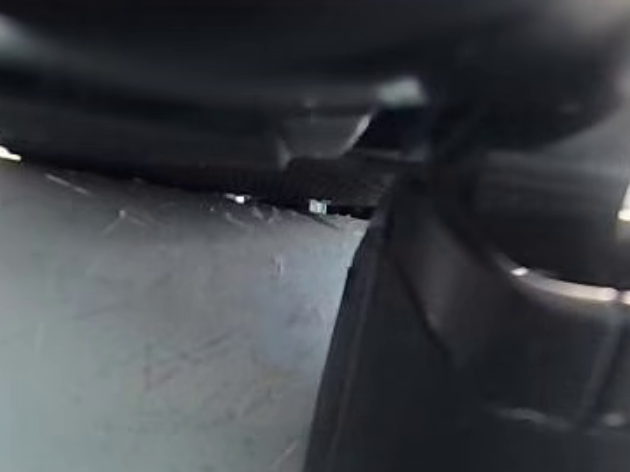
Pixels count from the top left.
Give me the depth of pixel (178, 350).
6.8 cm
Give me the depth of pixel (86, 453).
6.4 cm
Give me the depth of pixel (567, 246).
5.1 cm
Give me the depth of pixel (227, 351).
7.0 cm
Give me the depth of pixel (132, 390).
6.6 cm
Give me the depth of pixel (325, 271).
7.7 cm
